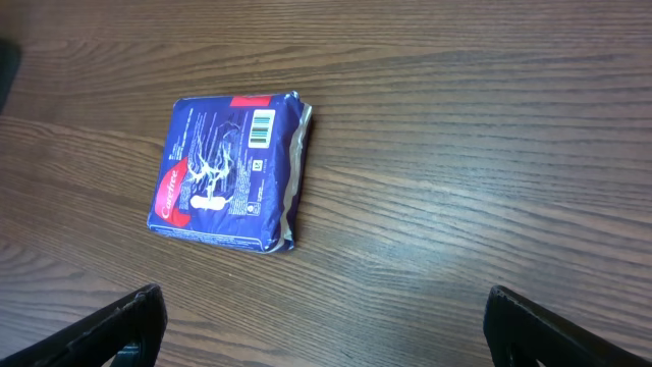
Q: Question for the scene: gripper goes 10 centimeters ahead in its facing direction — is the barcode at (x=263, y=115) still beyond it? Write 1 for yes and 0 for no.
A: 1
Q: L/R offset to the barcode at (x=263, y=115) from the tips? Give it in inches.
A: 1.9 left
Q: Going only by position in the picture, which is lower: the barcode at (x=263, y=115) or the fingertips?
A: the fingertips
